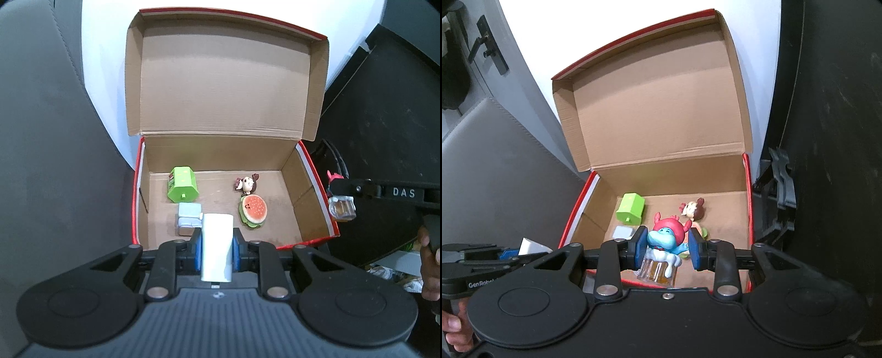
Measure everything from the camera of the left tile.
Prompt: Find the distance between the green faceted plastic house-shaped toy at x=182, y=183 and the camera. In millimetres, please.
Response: 361

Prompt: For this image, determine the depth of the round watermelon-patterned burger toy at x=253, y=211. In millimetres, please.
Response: 376

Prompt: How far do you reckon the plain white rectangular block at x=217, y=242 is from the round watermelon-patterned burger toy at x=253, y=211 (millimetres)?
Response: 254

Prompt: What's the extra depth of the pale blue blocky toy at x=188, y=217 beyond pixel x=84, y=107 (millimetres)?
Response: 103

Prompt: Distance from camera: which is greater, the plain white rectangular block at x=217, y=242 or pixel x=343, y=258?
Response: pixel x=343, y=258

